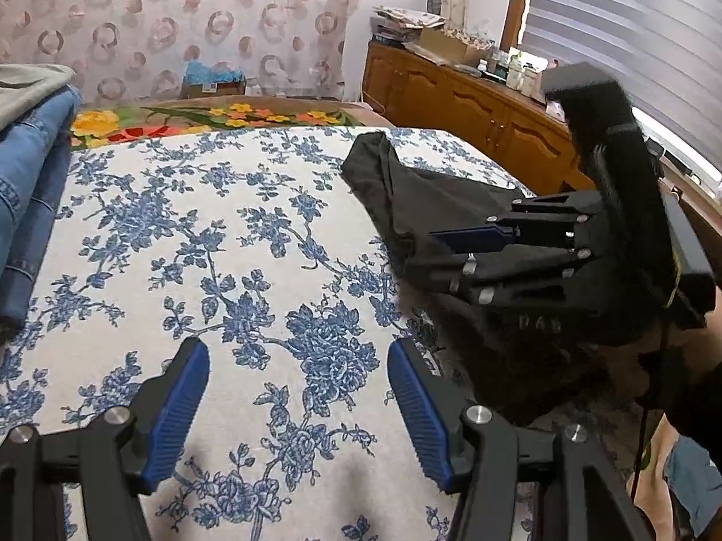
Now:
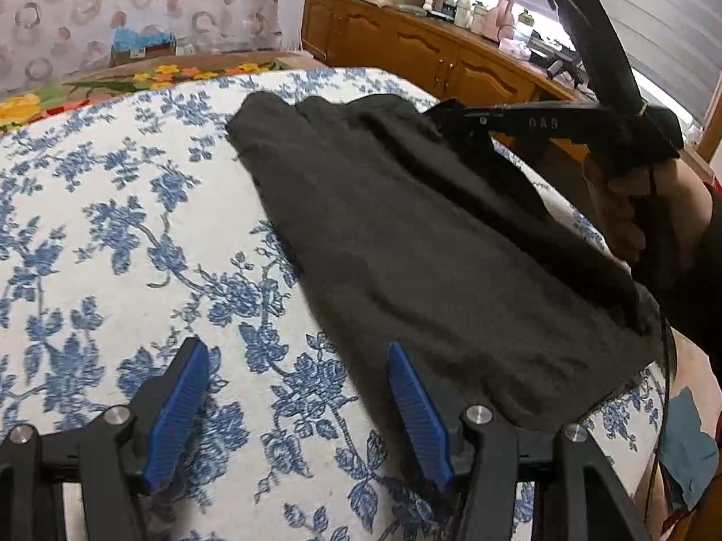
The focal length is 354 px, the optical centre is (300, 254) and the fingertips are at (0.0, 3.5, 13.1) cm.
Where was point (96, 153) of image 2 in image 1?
[236, 171]
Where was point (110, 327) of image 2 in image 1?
[276, 290]
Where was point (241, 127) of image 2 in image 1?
[352, 169]
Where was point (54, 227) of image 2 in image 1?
[214, 219]
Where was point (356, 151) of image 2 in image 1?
[431, 196]
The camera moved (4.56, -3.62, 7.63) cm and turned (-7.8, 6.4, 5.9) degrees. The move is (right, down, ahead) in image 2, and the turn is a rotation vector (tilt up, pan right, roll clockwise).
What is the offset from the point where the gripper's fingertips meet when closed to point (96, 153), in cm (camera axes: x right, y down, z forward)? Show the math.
In image 1: (236, 171)
Lens distortion: too large to triangulate
Estimated depth ~ 21.9 cm
Right of the camera ~ -14.8 cm
Down from the camera ~ -7.3 cm
Offset = (right, down, depth) - fingertips = (-14.8, -7.3, 21.9) - (0.0, 3.5, 13.1) = (-14.8, -10.8, 8.8) cm
Would closing now pinch that exact spot? no
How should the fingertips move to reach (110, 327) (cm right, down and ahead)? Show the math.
In image 1: (276, 290)
Lens distortion: too large to triangulate
Estimated depth ~ 13.6 cm
Right of the camera ~ -8.3 cm
Down from the camera ~ 3.2 cm
Offset = (right, down, depth) - fingertips = (-8.3, 3.2, 13.6) - (0.0, 3.5, 13.1) = (-8.3, -0.3, 0.5) cm
Would closing now pinch that exact spot? no
